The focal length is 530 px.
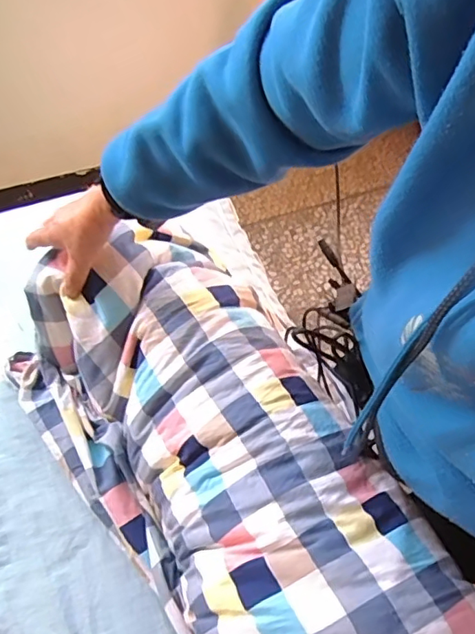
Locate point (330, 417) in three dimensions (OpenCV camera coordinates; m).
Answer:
(0.101, 0.110, 0.564)

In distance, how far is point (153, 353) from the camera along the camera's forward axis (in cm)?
59.4

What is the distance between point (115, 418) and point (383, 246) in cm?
42.6

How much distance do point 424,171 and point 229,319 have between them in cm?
38.5

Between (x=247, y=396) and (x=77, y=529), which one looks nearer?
(x=247, y=396)

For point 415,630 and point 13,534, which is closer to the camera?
point 415,630

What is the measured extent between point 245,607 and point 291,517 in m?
0.085

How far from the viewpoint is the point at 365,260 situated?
1649mm

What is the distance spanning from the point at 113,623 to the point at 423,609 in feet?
1.258

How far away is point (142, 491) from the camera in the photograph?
62.0 centimetres

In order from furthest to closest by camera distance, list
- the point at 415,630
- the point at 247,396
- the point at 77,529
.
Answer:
the point at 77,529 > the point at 247,396 > the point at 415,630

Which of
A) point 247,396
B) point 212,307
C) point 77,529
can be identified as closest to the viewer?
point 247,396

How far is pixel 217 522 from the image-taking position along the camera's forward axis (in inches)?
19.78

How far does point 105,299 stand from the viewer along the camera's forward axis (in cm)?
62.1

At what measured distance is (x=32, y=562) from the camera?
0.671m

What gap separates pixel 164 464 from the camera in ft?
1.874

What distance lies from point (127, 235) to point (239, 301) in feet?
0.519

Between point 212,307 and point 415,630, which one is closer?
point 415,630

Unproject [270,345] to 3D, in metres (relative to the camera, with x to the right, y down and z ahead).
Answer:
(0.039, 0.035, 0.606)

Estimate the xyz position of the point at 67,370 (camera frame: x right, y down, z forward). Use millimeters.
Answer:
(-216, 71, 683)

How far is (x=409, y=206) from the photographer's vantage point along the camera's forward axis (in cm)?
27.5

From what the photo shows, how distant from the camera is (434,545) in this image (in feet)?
1.612

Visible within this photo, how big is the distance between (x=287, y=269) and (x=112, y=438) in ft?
3.443
